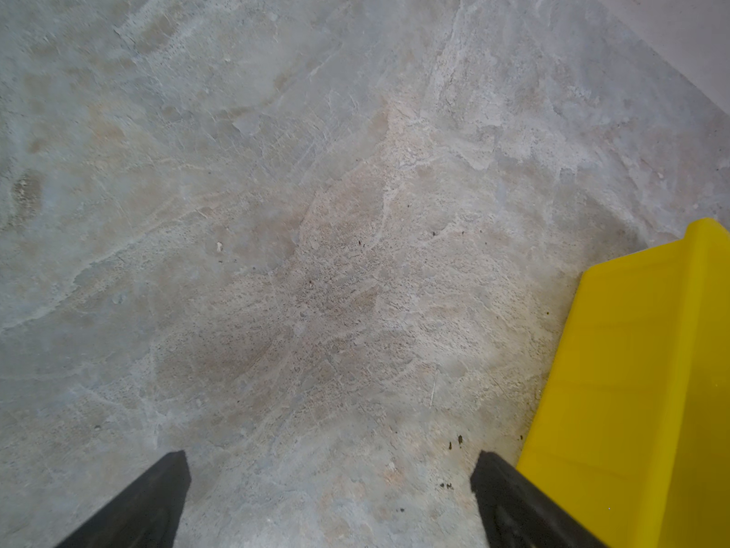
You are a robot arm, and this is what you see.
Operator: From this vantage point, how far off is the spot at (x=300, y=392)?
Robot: 16.4 centimeters
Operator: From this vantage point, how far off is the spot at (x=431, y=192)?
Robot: 22.9 centimeters
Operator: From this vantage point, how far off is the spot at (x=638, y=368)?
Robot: 17.9 centimeters
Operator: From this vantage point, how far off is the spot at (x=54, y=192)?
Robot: 14.0 centimeters
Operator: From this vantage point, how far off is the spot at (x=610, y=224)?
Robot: 29.4 centimeters
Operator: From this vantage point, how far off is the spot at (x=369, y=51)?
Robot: 23.7 centimeters
